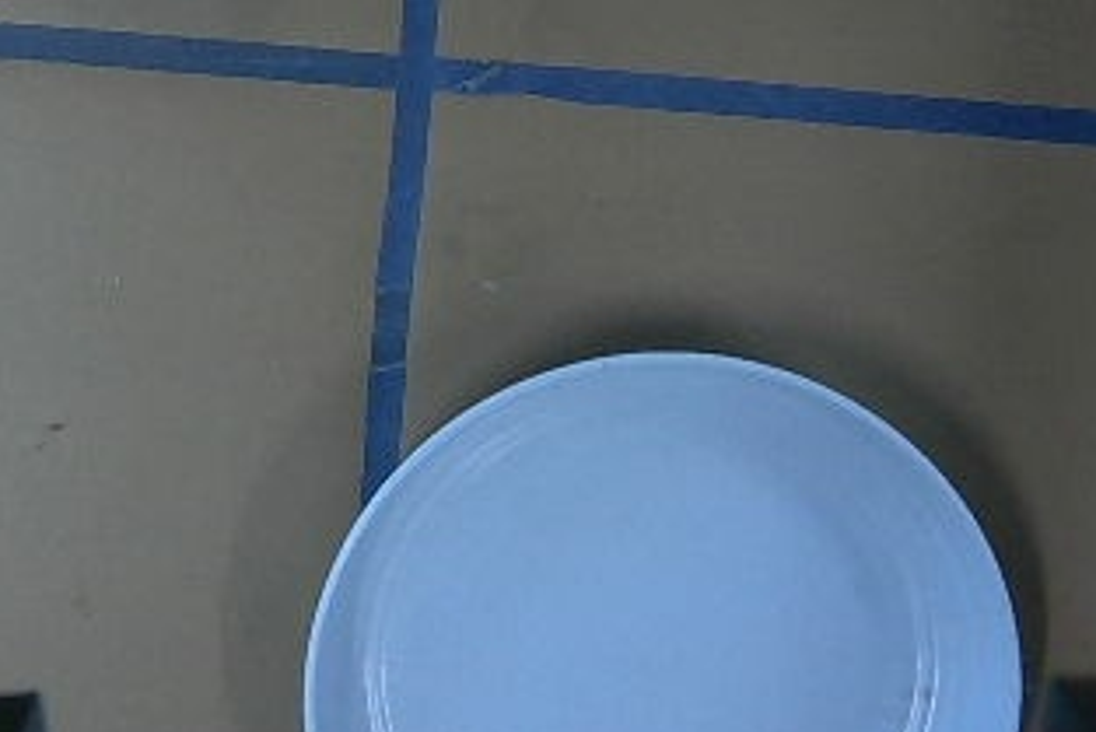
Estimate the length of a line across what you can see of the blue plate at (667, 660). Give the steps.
True span ≈ 19.8 cm
Edges: (309, 665), (1017, 665)
Span in pixels = 1017 - 309 = 708 px
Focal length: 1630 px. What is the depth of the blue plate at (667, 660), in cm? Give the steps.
Distance from the camera = focal length × true span / span in pixels = 1630 × 19.8 / 708 = 45.6 cm
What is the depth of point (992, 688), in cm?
45.7
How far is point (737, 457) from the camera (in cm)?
46.4
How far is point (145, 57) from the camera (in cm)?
45.6
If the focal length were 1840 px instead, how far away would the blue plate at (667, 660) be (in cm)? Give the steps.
Distance from the camera = focal length × true span / span in pixels = 1840 × 19.8 / 708 = 51.5 cm
